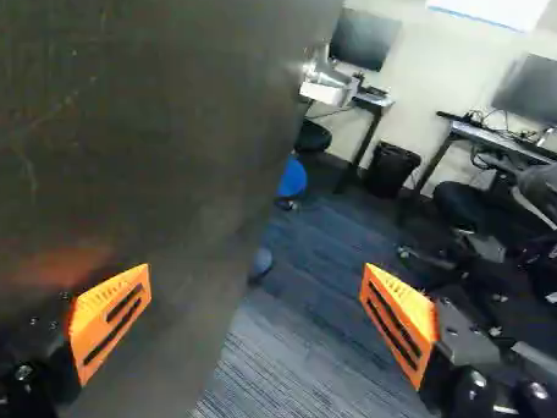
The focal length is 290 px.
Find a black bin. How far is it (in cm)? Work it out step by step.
Location: (390, 170)
Endpoints: (381, 197), (400, 146)
Span in the image = sqrt((400 - 381)**2 + (197 - 146)**2) = 54 px
Real span ~ 45.0 cm
Depth = focal length * real span / span in the image = 290 * 45.0 / 54 = 241.7 cm
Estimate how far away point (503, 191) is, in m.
1.60
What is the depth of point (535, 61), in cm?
185.0
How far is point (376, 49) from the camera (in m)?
2.32
